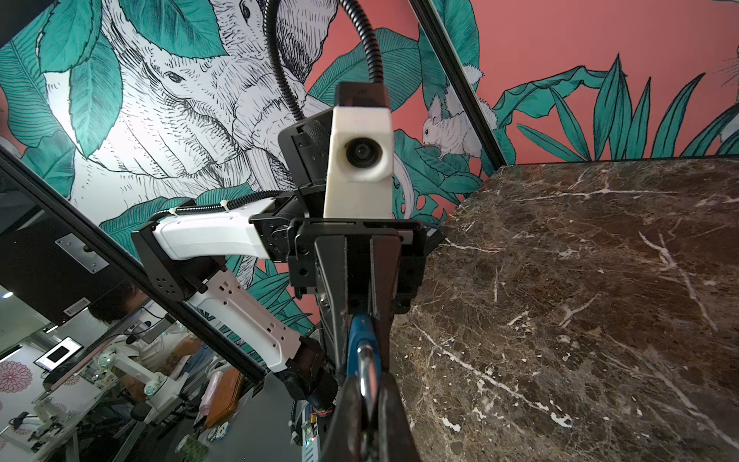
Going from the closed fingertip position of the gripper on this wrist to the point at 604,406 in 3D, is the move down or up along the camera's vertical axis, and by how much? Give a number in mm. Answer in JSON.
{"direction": "down", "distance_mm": 120}

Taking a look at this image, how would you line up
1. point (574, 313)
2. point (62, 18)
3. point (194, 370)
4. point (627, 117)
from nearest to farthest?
point (574, 313), point (627, 117), point (62, 18), point (194, 370)

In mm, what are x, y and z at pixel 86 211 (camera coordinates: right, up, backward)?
(-682, 66, -629)

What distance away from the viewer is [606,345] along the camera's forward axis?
0.321 meters

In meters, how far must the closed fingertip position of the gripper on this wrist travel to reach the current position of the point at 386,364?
0.033

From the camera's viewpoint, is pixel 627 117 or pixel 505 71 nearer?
pixel 627 117

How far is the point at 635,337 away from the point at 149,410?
1.571 meters

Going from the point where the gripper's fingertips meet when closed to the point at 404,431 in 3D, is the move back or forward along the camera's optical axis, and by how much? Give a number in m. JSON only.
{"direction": "back", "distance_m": 0.029}

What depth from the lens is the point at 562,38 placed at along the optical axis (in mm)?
516

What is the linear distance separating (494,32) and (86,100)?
3.132ft

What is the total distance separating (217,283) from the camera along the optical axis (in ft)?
1.381

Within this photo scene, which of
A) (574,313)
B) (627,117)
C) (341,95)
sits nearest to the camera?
(341,95)

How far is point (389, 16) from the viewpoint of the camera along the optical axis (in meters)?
0.714

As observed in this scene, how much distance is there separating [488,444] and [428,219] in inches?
24.58

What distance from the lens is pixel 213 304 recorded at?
1.366 feet

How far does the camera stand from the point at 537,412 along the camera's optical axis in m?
0.316

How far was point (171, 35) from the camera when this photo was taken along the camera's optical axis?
0.594m

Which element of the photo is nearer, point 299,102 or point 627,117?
point 627,117

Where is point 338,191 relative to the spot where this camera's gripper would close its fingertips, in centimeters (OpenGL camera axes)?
(-1.6, 7.8, -6.6)

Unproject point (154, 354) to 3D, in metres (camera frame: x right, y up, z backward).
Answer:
(-0.948, -0.480, -1.157)

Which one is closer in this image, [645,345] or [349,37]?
[645,345]

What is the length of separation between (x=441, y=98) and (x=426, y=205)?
1.017 ft

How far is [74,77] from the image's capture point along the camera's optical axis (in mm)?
569

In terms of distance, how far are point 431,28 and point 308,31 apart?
344 millimetres

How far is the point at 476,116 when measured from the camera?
81.5cm

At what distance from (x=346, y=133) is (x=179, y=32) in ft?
2.447

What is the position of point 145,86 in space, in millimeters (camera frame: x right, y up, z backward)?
(-515, 335, -602)
